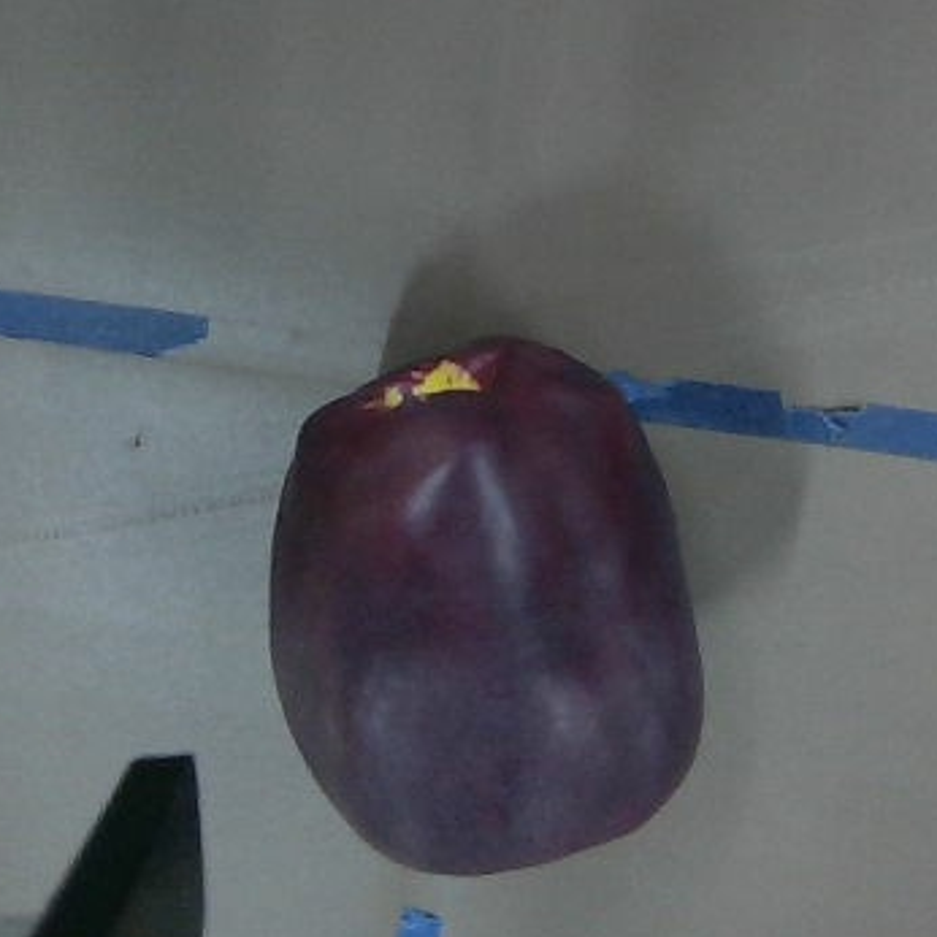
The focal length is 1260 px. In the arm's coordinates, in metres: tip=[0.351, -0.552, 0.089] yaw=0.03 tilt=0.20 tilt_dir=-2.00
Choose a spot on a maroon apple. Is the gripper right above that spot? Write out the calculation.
Maroon apple: pixel (486, 648)
Going straight down, the gripper lands at: (579, 633)
Error right in the picture ≈ -0.014 m
Error up in the picture ≈ -0.002 m
Picture right, in the arm's axes = (cos(yaw), sin(yaw)) = (cos(0.03), sin(0.03)) = (1.000, 0.030)
Picture up, in the arm's axes = (-sin(yaw), cos(yaw)) = (-0.030, 1.000)
Move = error right × picture right + error up × picture up = -0.014 × (1.000, 0.030) + (-0.002) × (-0.030, 1.000) = (-0.014, -0.002) m
New position = tip + move = (0.351, -0.552) + (-0.014, -0.002) = (0.337, -0.554) m
Length of the move = √((-0.014)² + (-0.002)²) = 0.014 m
Lined up (within 0.02 m)? 0.014 < 0.02, so yes
